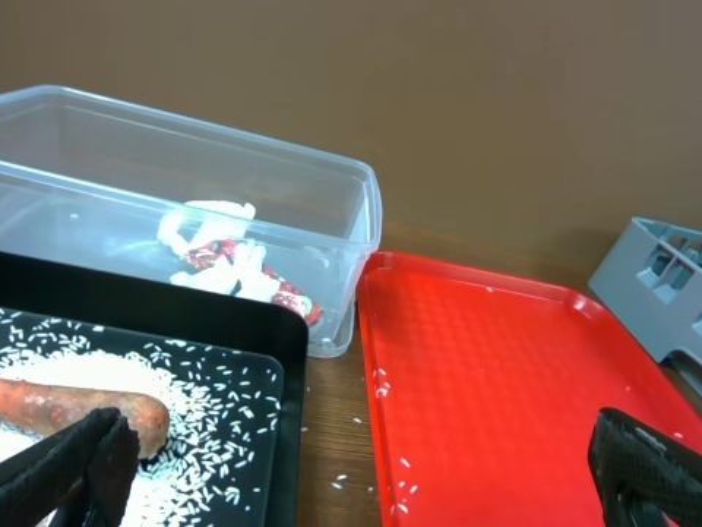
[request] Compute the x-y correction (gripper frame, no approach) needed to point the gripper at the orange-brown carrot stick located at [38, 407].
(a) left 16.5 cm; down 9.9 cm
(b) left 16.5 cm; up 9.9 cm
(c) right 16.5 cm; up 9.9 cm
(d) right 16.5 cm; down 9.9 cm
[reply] a
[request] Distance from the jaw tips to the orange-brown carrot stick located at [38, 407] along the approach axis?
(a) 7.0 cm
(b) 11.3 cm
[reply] b
